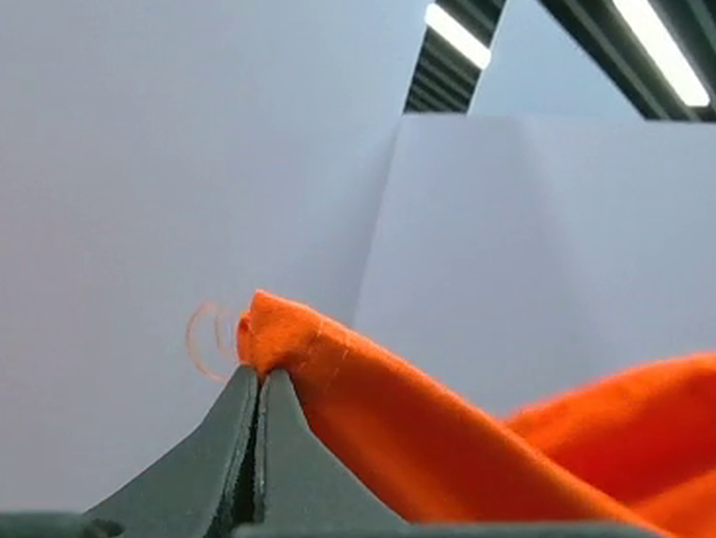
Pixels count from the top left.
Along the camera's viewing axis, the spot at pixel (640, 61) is 3881 millimetres out.
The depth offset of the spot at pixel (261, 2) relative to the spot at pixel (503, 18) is -343 millimetres.
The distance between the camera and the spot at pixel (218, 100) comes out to 839 millimetres.
